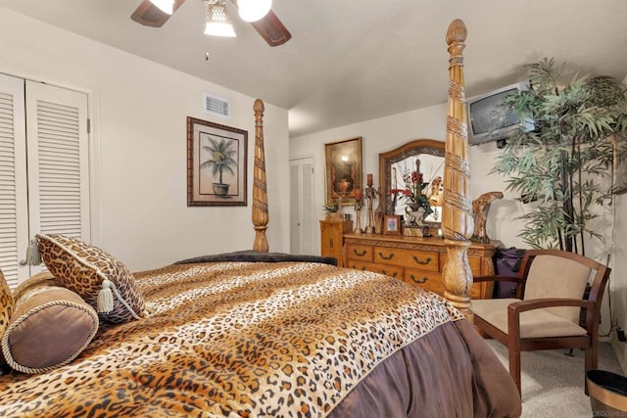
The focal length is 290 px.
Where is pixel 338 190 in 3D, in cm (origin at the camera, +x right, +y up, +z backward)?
(38, 28, -441)

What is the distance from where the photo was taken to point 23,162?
1.94 meters

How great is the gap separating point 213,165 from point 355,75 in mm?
1666

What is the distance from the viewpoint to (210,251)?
3006mm

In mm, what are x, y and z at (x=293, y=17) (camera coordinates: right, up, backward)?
(-132, 1266, -1908)

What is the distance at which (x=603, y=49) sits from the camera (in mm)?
2133

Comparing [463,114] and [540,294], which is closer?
[463,114]

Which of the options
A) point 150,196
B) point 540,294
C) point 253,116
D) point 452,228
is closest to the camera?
point 452,228

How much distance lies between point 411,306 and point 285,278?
0.60 m

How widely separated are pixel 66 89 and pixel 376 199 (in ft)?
11.0

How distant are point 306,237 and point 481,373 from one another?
3.80 meters

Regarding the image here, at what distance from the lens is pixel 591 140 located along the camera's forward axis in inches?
90.6

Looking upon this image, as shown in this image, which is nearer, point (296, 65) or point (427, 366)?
point (427, 366)

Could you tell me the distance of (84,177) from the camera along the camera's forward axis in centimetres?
221

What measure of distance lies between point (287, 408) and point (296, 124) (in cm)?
411

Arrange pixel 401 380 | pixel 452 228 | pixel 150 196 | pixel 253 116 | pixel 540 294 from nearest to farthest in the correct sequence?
pixel 401 380, pixel 452 228, pixel 540 294, pixel 150 196, pixel 253 116

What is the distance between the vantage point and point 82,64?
85.8 inches

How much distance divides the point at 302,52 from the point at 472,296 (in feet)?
8.56

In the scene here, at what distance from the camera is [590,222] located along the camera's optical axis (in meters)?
2.61

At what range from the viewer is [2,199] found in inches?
73.6

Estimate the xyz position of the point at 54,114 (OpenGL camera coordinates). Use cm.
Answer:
(-186, 68, -207)

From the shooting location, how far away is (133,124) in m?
2.45

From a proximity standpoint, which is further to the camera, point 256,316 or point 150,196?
point 150,196
